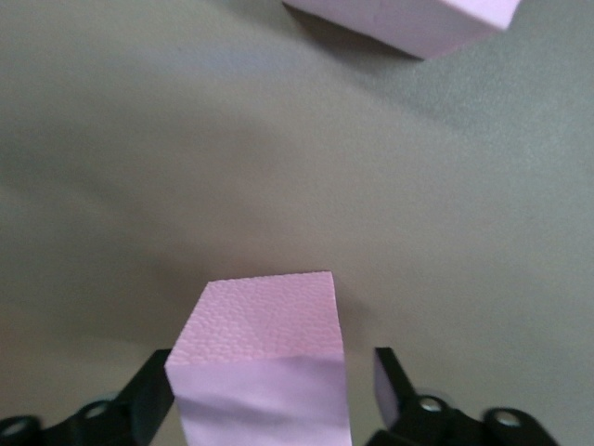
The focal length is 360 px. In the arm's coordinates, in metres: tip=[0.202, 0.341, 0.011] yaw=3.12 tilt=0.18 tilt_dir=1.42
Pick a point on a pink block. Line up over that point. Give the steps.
Pink block: at (261, 363)
Going straight down, the gripper lands at: (275, 355)
Error right in the picture ≈ -0.001 m
Error up in the picture ≈ 0.029 m, ignoring height (the point only appears below the landing spot because of the viewpoint)
Picture right, in the arm's axes = (cos(yaw), sin(yaw)) = (cos(3.12), sin(3.12)) = (-1.000, 0.022)
Picture up, in the arm's axes = (-sin(yaw), cos(yaw)) = (-0.022, -1.000)
Move = error right × picture right + error up × picture up = -0.001 × (-1.000, 0.022) + 0.029 × (-0.022, -1.000) = (0.000, -0.029) m
New position = tip + move = (0.202, 0.341) + (0.000, -0.029) = (0.202, 0.312) m
Distance to move = √(0.000² + (-0.029)²) = 0.029 m
Lined up already (within 0.02 m)? 0.029 ≥ 0.02, so no
